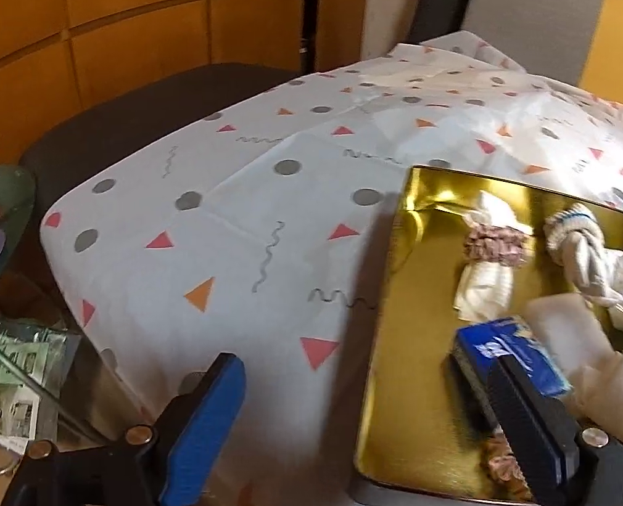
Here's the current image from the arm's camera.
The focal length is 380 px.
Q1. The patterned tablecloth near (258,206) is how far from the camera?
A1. Roughly 15 in.

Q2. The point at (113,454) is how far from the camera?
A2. Roughly 3 in.

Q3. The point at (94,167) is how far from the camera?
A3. Roughly 18 in.

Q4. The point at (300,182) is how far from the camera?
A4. Roughly 16 in.

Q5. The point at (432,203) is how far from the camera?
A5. Roughly 14 in.

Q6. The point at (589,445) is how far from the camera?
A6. Roughly 2 in.

